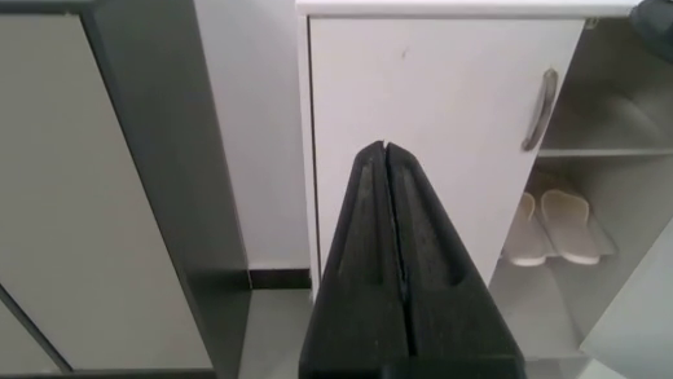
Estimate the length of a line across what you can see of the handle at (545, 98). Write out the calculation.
Real size ~ 7.7 cm
Edge pixels: (529, 150), (554, 70)
Size in the image = sqrt((554 - 529)**2 + (150 - 70)**2) = 84 px
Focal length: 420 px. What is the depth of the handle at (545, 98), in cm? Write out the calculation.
Depth = focal length * real size / size in the image = 420 * 7.7 / 84 = 38.5 cm
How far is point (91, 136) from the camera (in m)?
0.376
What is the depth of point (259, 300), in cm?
85.5
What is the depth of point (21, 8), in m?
0.307
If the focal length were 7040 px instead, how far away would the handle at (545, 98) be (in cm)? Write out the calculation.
Depth = focal length * real size / size in the image = 7040 * 7.7 / 84 = 645.3 cm
